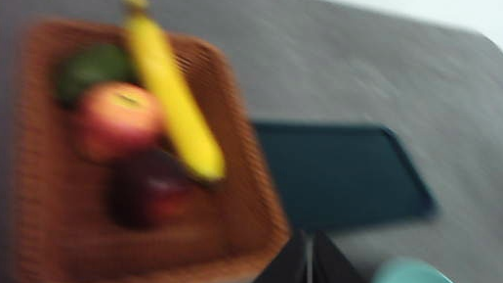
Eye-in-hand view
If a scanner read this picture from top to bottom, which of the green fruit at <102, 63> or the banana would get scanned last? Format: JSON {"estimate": "the banana"}
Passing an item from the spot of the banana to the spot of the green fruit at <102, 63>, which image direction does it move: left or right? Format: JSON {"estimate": "left"}
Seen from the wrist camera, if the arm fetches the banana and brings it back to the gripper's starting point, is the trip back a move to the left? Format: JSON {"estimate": "no"}
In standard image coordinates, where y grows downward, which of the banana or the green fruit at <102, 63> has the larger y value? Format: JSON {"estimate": "the banana"}
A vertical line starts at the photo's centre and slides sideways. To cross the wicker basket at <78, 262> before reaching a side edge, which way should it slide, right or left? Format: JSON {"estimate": "left"}
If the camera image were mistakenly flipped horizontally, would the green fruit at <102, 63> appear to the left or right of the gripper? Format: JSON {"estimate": "right"}
